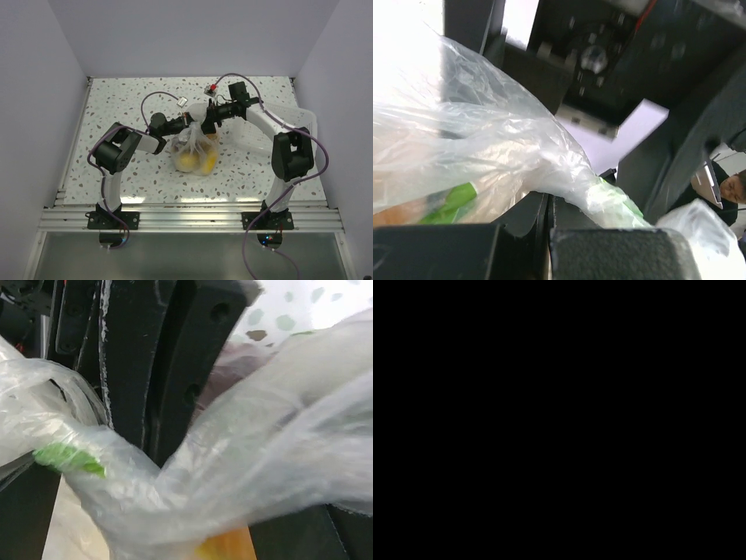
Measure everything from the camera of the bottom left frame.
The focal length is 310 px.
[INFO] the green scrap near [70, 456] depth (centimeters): 11.1
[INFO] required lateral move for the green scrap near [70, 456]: left
